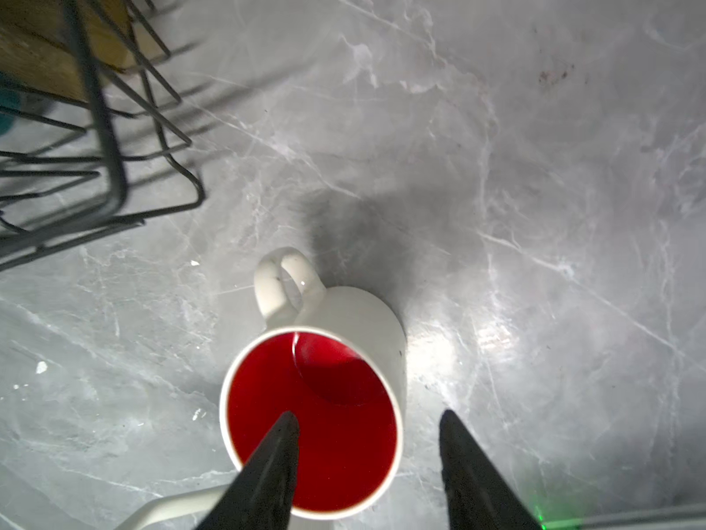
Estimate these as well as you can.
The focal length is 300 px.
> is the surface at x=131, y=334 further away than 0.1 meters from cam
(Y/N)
Y
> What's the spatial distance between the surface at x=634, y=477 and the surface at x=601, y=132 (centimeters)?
approximately 20.2 centimeters
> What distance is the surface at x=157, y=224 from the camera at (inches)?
approximately 8.8 inches
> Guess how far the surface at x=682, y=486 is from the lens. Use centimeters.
approximately 17.9 centimeters
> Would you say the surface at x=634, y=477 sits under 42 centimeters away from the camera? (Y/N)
Y
